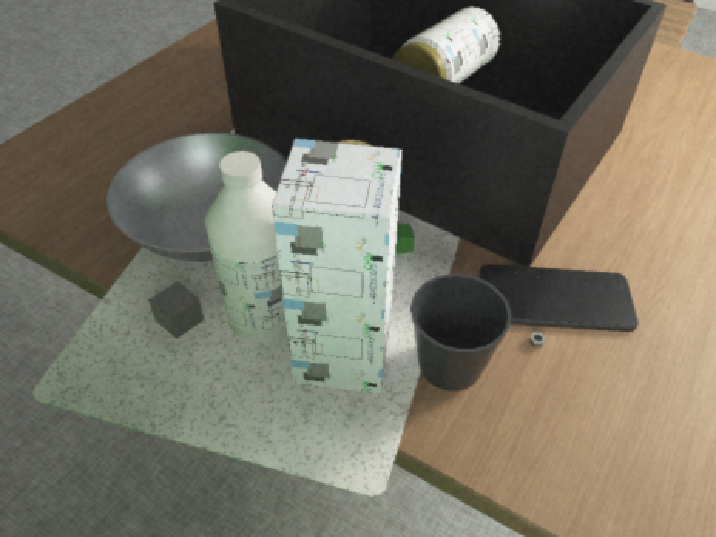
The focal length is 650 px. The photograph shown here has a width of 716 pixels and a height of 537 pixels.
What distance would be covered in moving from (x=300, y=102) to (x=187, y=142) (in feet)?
0.434

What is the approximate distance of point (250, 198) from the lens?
0.507m

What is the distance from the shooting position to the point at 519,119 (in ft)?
1.866

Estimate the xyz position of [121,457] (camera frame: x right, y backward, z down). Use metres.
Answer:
(-0.471, -1.327, 0.377)

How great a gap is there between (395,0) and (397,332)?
0.521 metres

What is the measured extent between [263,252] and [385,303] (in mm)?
112

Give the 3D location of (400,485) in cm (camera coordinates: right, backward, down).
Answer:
(8.4, -128.3, 42.8)

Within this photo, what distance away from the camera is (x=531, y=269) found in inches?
26.13

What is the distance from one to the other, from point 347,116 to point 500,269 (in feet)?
0.741

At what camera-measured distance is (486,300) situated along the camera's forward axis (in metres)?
0.563

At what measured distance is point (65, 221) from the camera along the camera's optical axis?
719 millimetres

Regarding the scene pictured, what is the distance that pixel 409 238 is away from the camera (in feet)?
2.205

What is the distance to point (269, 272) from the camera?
54.4 cm

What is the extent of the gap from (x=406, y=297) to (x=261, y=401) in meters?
0.177

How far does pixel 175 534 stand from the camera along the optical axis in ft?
4.007

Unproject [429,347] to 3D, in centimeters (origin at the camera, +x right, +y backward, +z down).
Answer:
(5.8, -52.5, 6.4)

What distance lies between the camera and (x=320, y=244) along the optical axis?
44.4cm
